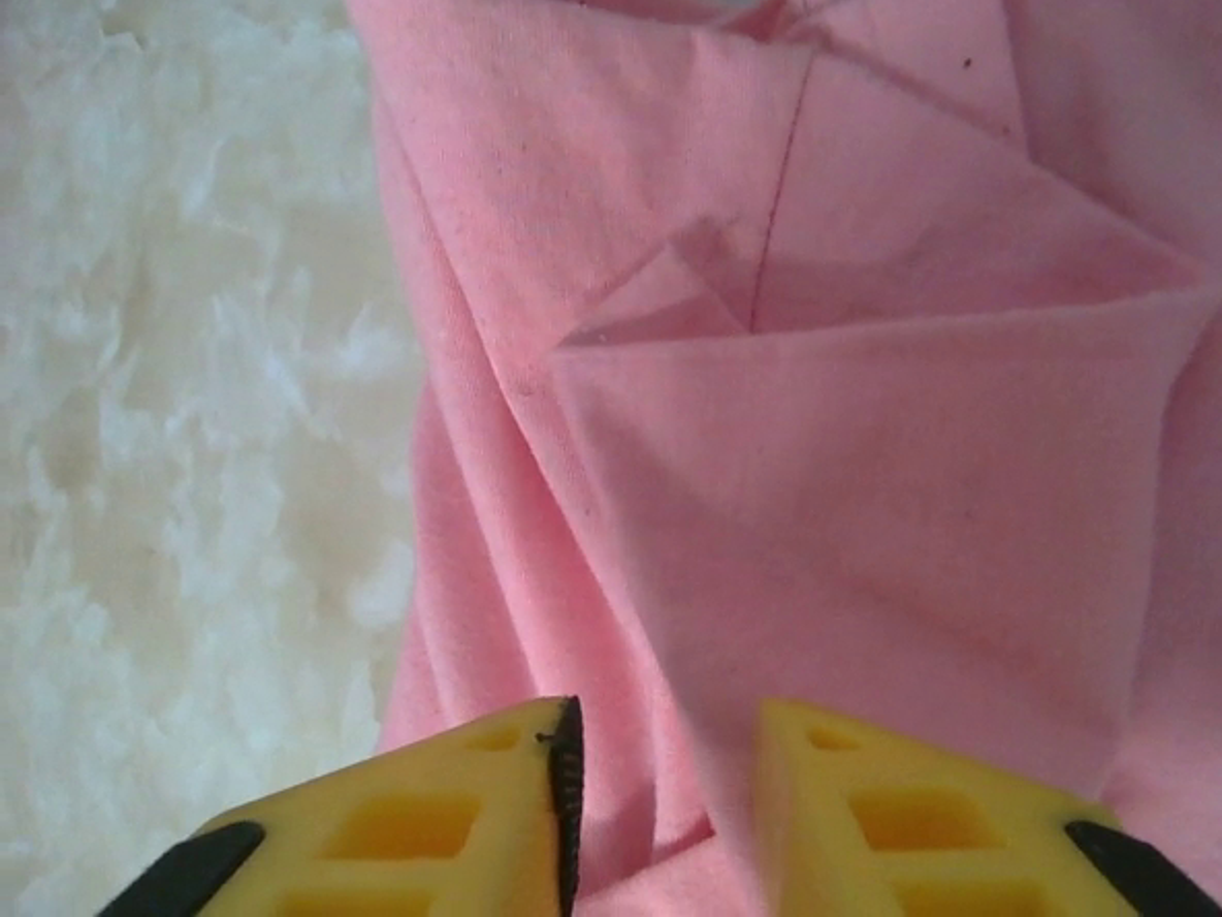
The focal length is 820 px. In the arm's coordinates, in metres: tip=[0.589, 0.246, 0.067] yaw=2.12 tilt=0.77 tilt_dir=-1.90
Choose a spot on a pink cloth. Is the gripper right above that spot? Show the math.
Pink cloth: pixel (870, 312)
Where the gripper would land: (740, 704)
Offset right in the picture: about 0.016 m
Offset up in the picture: about 0.055 m
Picture right, in the arm's axes = (cos(yaw), sin(yaw)) = (cos(2.12), sin(2.12)) = (-0.522, 0.853)
Picture up, in the arm's axes = (-sin(yaw), cos(yaw)) = (-0.853, -0.522)
Move = offset right * picture right + offset up * picture up = 0.016 * (-0.522, 0.853) + 0.055 * (-0.853, -0.522) = (-0.055, -0.015) m
Goal = tip + move = (0.589, 0.246) + (-0.055, -0.015) = (0.534, 0.231) m
Length of the move = sqrt((-0.055)^2 + (-0.015)^2) = 0.057 m
Lined up (within 0.02 m)? 0.057 >= 0.02, so no
